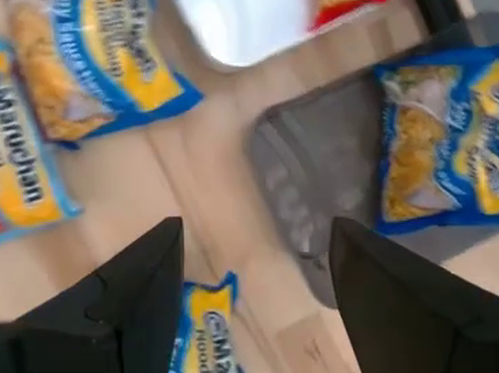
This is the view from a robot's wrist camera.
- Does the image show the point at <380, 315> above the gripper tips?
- No.
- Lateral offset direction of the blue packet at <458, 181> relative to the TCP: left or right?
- Right.
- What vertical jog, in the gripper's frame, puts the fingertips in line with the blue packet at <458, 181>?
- Down 5.9 centimeters.
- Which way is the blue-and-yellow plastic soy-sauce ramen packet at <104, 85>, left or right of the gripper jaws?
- Left.
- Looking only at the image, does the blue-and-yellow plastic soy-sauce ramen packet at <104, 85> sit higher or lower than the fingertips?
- Higher.
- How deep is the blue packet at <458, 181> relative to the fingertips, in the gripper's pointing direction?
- 17.5 centimeters.
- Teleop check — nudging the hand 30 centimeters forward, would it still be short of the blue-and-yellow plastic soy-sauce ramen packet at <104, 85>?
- No.
